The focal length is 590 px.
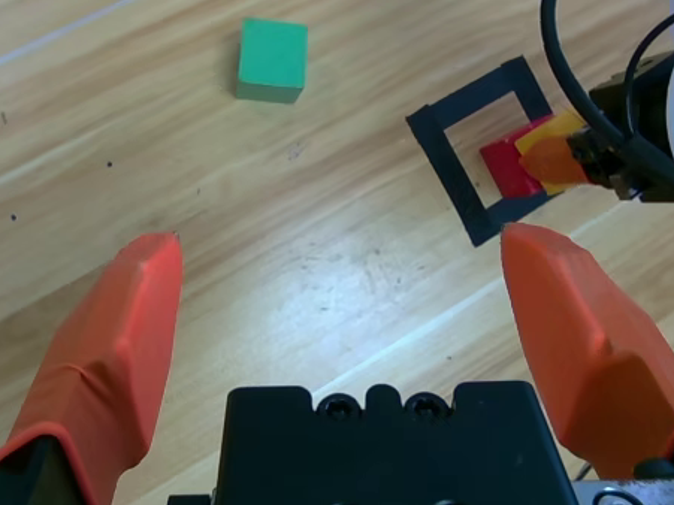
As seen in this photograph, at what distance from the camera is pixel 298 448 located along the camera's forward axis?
0.238ft

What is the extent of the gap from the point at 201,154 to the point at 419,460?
0.333 meters

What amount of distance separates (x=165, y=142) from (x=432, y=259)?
7.72 inches

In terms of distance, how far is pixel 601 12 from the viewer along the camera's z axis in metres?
0.437

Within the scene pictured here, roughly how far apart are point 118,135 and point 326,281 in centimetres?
16.5

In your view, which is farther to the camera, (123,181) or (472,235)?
(472,235)

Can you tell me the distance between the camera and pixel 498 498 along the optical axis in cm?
6.7

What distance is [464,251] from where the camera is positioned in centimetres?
41.6

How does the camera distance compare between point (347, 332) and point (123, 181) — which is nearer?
point (123, 181)

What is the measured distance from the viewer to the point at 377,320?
403 millimetres

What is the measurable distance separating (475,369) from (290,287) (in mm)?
142

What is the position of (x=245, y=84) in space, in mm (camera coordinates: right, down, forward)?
(-55, -102, 349)

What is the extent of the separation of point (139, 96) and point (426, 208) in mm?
206

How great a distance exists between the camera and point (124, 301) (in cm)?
10.6

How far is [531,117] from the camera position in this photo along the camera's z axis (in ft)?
1.398

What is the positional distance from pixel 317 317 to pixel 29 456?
31.7cm

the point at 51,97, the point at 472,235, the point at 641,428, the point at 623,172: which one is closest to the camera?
the point at 641,428

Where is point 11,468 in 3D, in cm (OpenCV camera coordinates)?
(-4.4, 2.9, 7.8)

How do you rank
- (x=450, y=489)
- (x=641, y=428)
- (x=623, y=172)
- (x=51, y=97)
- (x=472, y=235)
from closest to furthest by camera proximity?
1. (x=450, y=489)
2. (x=641, y=428)
3. (x=623, y=172)
4. (x=51, y=97)
5. (x=472, y=235)

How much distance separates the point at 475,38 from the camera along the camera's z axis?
0.417 m

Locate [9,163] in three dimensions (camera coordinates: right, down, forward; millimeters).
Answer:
(-204, -55, 352)

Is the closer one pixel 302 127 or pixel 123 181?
pixel 123 181

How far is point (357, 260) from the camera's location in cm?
40.0
